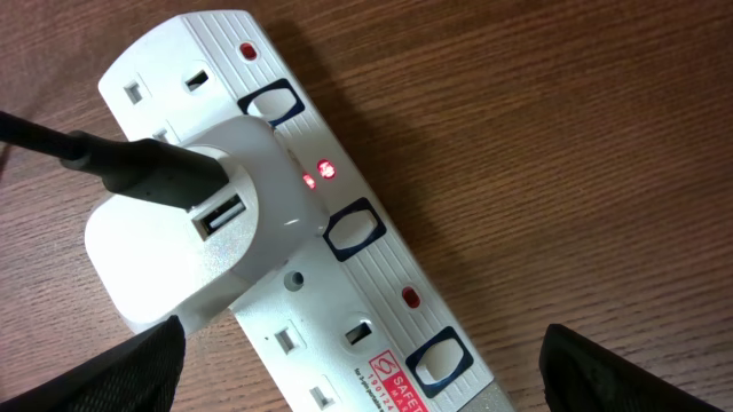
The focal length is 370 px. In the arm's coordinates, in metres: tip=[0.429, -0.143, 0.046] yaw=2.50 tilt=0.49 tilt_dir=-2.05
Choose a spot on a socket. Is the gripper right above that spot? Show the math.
Socket: pixel (378, 263)
Where the gripper would land: (371, 312)
Offset right in the picture ≈ 0.002 m
Offset up in the picture ≈ 0.016 m
Picture right, in the arm's axes = (cos(yaw), sin(yaw)) = (cos(2.50), sin(2.50)) = (-0.801, 0.598)
Picture up, in the arm's axes = (-sin(yaw), cos(yaw)) = (-0.598, -0.801)
Move = offset right × picture right + offset up × picture up = 0.002 × (-0.801, 0.598) + 0.016 × (-0.598, -0.801) = (-0.011, -0.012) m
Target = tip + move = (0.429, -0.143) + (-0.011, -0.012) = (0.418, -0.155) m
Distance to move = √((-0.011)² + (-0.012)²) = 0.016 m
Lined up (within 0.02 m)? 0.016 < 0.02, so yes
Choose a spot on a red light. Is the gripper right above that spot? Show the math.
Red light: pixel (323, 172)
Where the gripper would land: (371, 312)
Offset right in the picture ≈ -0.017 m
Offset up in the picture ≈ 0.048 m
Picture right, in the arm's axes = (cos(yaw), sin(yaw)) = (cos(2.50), sin(2.50)) = (-0.801, 0.598)
Picture up, in the arm's axes = (-sin(yaw), cos(yaw)) = (-0.598, -0.801)
Move = offset right × picture right + offset up × picture up = -0.017 × (-0.801, 0.598) + 0.048 × (-0.598, -0.801) = (-0.015, -0.049) m
Target = tip + move = (0.429, -0.143) + (-0.015, -0.049) = (0.414, -0.192) m
Distance to move = √((-0.015)² + (-0.049)²) = 0.051 m
Lined up (within 0.02 m)? 0.051 ≥ 0.02, so no
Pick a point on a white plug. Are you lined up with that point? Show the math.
White plug: pixel (172, 258)
Where the gripper would land: (371, 312)
Offset right in the picture ≈ -0.053 m
Offset up in the picture ≈ 0.021 m
Picture right, in the arm's axes = (cos(yaw), sin(yaw)) = (cos(2.50), sin(2.50)) = (-0.801, 0.598)
Picture up, in the arm's axes = (-sin(yaw), cos(yaw)) = (-0.598, -0.801)
Move = offset right × picture right + offset up × picture up = -0.053 × (-0.801, 0.598) + 0.021 × (-0.598, -0.801) = (0.030, -0.049) m
Target = tip + move = (0.429, -0.143) + (0.030, -0.049) = (0.459, -0.192) m
Distance to move = √(0.030² + (-0.049)²) = 0.057 m
Lined up (within 0.02 m)? 0.057 ≥ 0.02, so no
